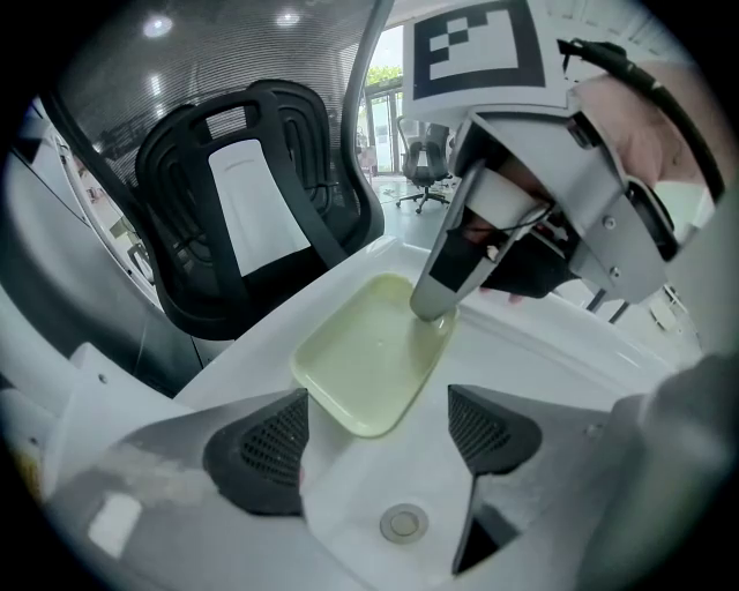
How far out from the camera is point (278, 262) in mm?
220

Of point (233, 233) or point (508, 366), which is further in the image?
point (233, 233)

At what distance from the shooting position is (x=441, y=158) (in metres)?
1.368

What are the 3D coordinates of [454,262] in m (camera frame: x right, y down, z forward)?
(0.038, -0.018, 0.078)

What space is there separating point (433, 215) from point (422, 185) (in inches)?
14.37

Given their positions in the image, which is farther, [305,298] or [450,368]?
[305,298]

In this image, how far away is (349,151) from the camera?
256mm

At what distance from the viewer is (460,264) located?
77mm

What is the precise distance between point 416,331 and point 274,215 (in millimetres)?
213

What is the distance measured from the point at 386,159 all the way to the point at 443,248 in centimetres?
520.3

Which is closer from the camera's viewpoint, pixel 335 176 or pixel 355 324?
pixel 355 324

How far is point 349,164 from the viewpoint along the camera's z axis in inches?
10.74

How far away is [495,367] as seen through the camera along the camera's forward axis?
107 millimetres

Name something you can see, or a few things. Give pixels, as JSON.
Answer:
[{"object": "drain", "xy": [402, 523]}]

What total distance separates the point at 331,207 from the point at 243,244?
18.4 centimetres

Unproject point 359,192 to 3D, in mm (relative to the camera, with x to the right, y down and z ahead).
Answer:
(-30, -213, 307)

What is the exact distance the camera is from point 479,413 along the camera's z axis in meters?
0.058

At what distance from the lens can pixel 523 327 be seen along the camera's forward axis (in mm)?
119
